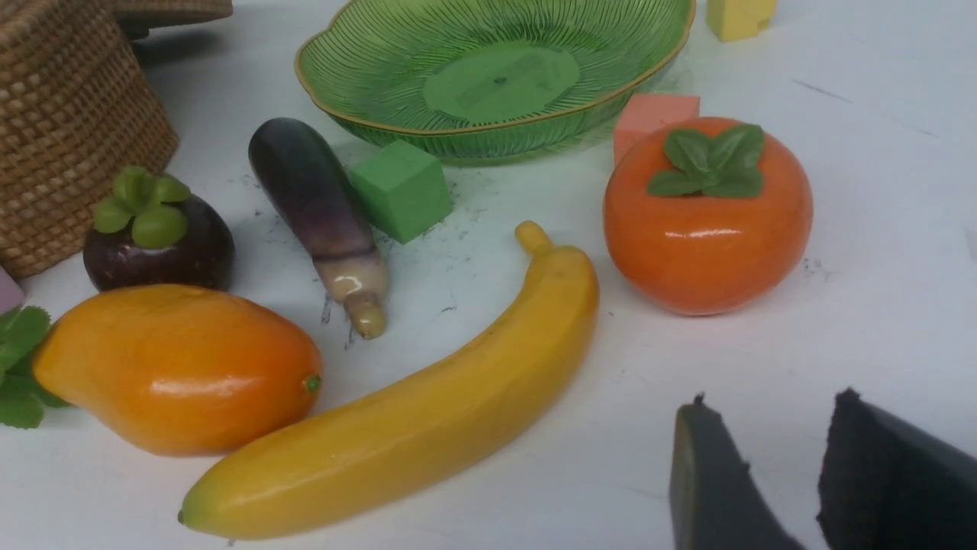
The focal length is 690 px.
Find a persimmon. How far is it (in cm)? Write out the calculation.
Position in the image: (707, 195)
Opposite edges: (635, 286), (779, 141)
Apparent span = √((779 - 635)² + (286 - 141)²) = 204 px
Physical span ≈ 8.1 cm
Depth = focal length × physical span / apparent span = 690 × 8.1 / 204 = 27.4 cm
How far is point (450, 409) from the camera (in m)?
0.23
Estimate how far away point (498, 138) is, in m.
0.37
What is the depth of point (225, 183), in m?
0.43
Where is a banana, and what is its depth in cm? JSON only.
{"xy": [371, 451], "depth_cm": 22.5}
